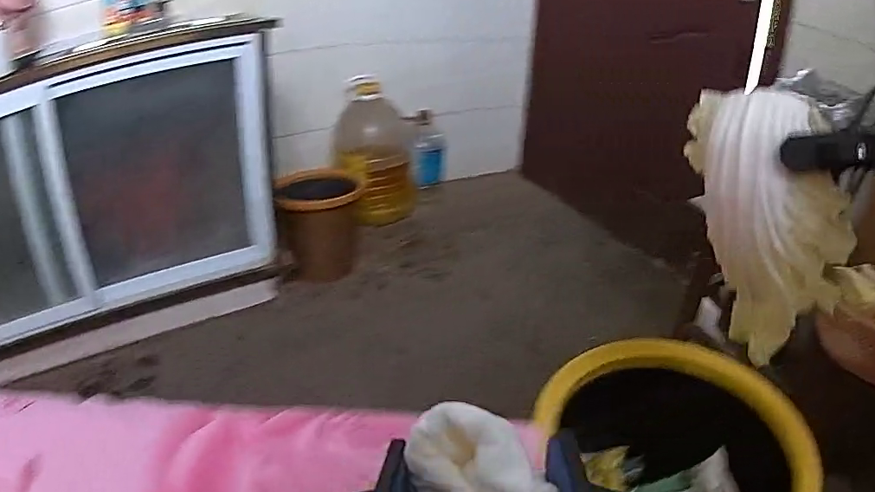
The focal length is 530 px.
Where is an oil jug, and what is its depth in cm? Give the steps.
Position in the image: (374, 162)
Edge pixels: (332, 155), (410, 148)
Apparent span = sqrt((410 - 332)^2 + (155 - 148)^2) = 78 px
Actual span: about 26.3 cm
Depth = focal length * actual span / apparent span = 530 * 26.3 / 78 = 178.7 cm
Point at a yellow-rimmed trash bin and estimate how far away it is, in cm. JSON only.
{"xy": [792, 443], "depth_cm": 43.2}
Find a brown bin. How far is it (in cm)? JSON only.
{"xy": [318, 223], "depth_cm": 134.2}
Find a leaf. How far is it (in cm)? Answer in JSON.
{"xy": [766, 227], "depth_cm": 22.2}
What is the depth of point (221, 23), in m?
0.937
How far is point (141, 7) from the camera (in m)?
1.079
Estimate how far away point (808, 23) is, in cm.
101.4
